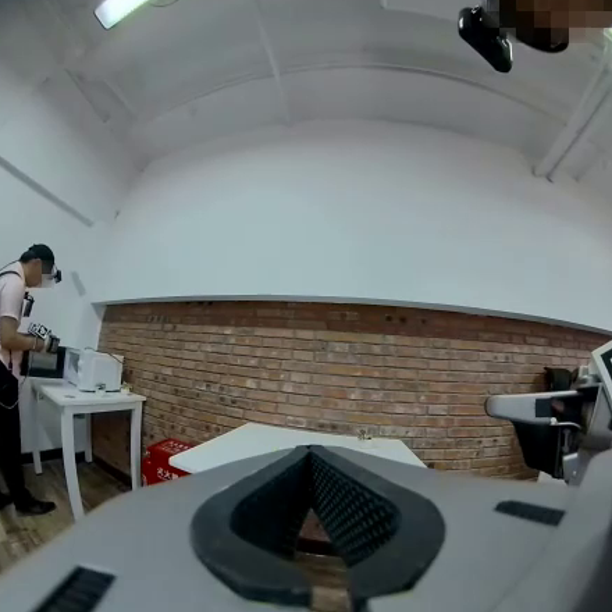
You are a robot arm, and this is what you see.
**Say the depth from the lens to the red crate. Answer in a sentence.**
The red crate sits 90.6 cm from the camera.

